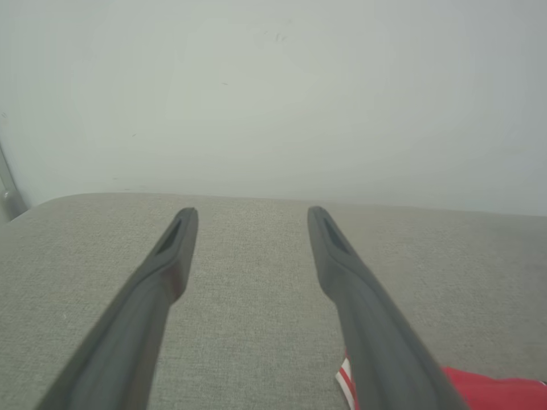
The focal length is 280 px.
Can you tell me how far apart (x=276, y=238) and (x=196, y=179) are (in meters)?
0.38

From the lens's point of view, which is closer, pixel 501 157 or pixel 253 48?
pixel 253 48

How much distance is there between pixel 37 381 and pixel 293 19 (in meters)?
0.61

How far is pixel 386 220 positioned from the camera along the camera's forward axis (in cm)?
42.4

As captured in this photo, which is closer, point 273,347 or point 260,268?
point 273,347

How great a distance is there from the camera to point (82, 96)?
0.58m

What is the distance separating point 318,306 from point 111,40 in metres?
0.61

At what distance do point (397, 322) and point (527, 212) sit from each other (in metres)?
0.88

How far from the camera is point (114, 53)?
0.53 meters

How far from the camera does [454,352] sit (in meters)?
0.24

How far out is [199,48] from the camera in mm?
529

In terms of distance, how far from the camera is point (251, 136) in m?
0.61

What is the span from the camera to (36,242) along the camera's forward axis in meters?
0.34

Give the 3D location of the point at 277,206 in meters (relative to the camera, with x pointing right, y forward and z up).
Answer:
(0.005, 0.441, -0.002)

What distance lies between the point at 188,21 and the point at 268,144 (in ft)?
0.93

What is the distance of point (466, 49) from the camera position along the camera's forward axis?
532 mm

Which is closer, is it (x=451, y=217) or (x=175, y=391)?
(x=175, y=391)

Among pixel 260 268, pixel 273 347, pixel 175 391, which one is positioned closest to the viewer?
pixel 175 391

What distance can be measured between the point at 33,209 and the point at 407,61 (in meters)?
0.71

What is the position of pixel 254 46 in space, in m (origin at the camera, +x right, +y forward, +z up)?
(-0.037, 0.528, 0.307)

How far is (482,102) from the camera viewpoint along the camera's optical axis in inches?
22.82

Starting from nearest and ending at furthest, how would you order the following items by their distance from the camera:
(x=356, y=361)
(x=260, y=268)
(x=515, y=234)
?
(x=356, y=361) < (x=260, y=268) < (x=515, y=234)

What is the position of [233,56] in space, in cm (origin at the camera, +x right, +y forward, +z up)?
(-7.8, 53.7, 29.3)
